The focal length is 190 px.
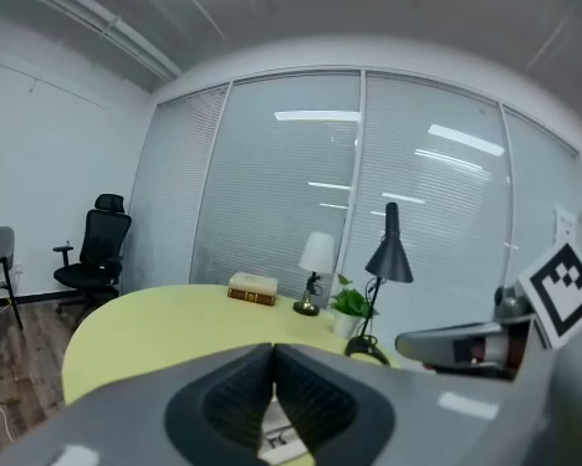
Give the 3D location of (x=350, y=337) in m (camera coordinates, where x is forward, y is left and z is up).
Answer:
(0.631, -0.229, -0.384)

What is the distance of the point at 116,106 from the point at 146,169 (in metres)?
0.864

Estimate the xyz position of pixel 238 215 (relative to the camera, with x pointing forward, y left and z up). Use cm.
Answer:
(127.0, 36.5, 12.5)

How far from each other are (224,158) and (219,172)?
0.115 m

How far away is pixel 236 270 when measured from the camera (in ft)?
4.041

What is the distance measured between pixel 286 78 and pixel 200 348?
179.4 centimetres

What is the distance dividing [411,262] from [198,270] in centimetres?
143.8

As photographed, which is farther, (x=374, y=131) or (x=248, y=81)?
(x=248, y=81)

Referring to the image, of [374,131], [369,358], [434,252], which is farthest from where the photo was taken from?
[374,131]

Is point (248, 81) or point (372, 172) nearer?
point (372, 172)

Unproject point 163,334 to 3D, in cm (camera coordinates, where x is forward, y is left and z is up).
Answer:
(38.6, 33.5, -27.0)

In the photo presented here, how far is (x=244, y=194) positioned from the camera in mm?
1273

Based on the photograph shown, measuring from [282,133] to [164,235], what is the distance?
1.297 metres

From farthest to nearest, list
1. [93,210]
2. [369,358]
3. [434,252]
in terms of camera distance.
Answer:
1. [93,210]
2. [434,252]
3. [369,358]

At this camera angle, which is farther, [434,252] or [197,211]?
[197,211]

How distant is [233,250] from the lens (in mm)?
1253

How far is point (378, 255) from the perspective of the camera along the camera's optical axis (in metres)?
0.516

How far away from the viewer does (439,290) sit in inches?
36.23

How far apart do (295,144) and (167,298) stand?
3.828ft

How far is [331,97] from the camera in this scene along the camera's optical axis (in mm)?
1190

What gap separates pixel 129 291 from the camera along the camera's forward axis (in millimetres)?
1564

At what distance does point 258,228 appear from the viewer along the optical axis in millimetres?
1223

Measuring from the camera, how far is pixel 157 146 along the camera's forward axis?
1.601 metres
